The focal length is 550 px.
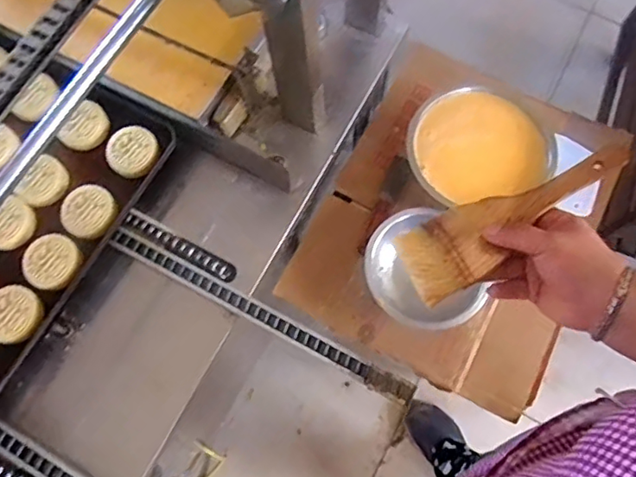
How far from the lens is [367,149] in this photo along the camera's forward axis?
0.96 m

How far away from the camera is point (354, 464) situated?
1.31 metres

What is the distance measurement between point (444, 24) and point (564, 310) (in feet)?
4.65

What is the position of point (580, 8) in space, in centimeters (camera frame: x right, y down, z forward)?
(81.3, -71.6, 167.8)

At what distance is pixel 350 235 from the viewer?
2.990 ft

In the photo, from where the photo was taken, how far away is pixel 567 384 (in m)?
1.41

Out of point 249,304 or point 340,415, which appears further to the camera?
point 340,415

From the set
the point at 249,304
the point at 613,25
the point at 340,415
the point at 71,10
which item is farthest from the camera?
the point at 613,25

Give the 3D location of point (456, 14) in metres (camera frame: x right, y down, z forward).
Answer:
(0.426, -0.691, 1.662)

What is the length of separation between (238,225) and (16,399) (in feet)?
1.21

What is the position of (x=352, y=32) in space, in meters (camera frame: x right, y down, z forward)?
(0.057, -0.335, 0.877)

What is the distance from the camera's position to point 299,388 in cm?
134.2

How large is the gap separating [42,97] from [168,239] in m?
0.29

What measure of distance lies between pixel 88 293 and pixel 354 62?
534mm

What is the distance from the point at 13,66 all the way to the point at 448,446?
111.5 cm

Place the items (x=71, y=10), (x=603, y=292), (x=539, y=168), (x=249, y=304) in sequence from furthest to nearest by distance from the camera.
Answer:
(x=539, y=168) → (x=249, y=304) → (x=71, y=10) → (x=603, y=292)

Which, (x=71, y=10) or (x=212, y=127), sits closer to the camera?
(x=71, y=10)

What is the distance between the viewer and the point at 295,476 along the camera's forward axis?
4.245ft

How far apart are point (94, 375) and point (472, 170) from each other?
646mm

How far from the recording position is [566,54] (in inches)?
66.26

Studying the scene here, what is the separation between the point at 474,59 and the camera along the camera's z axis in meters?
1.69

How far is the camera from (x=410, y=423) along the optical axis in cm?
131.6

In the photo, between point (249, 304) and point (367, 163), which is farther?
point (367, 163)
